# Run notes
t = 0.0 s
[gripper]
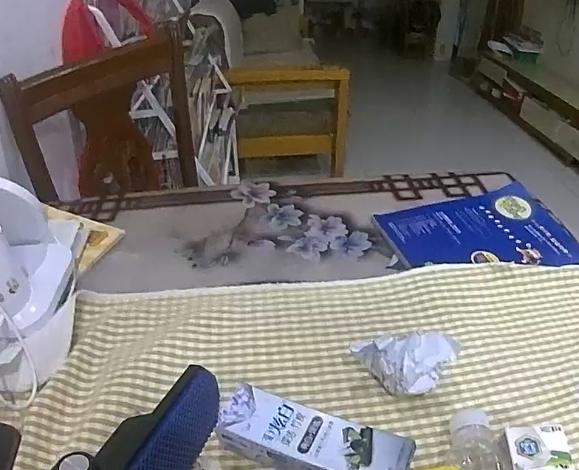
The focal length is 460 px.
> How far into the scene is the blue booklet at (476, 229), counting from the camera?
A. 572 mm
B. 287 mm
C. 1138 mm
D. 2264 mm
A. 572 mm
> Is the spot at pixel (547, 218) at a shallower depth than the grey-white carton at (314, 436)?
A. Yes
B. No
B. No
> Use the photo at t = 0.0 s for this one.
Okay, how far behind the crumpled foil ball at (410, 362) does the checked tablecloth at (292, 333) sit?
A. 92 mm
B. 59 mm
A. 92 mm
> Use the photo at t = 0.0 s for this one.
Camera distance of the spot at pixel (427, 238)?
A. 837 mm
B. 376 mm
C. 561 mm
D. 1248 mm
C. 561 mm
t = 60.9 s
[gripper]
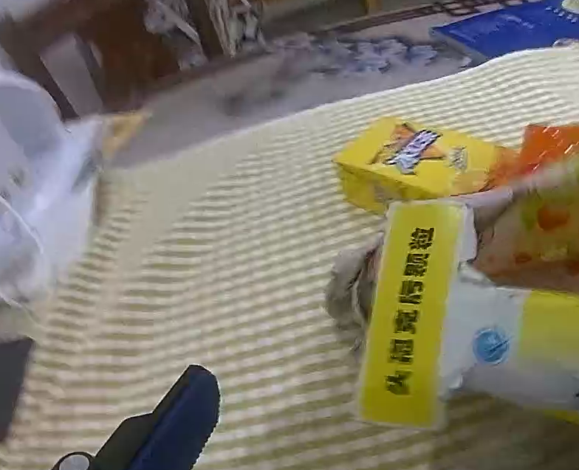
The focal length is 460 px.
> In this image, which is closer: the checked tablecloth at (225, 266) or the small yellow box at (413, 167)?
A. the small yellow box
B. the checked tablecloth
A. the small yellow box
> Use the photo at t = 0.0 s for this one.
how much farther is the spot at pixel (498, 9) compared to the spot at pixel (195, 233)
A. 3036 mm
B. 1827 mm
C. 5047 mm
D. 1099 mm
A. 3036 mm
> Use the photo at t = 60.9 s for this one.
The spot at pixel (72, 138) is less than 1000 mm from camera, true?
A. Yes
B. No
A. Yes
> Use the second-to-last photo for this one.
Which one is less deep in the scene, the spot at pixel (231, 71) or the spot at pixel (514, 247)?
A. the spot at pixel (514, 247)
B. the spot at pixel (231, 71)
A. the spot at pixel (514, 247)
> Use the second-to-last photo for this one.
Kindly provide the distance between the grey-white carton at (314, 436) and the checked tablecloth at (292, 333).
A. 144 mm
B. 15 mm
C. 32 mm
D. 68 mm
A. 144 mm
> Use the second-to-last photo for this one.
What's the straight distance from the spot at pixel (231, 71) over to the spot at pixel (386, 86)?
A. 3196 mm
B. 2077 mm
B. 2077 mm
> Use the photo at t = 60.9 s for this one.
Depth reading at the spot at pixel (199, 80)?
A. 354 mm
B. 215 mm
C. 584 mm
C. 584 mm
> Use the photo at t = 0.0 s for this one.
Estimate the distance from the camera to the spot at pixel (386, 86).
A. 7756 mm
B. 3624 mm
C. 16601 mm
B. 3624 mm
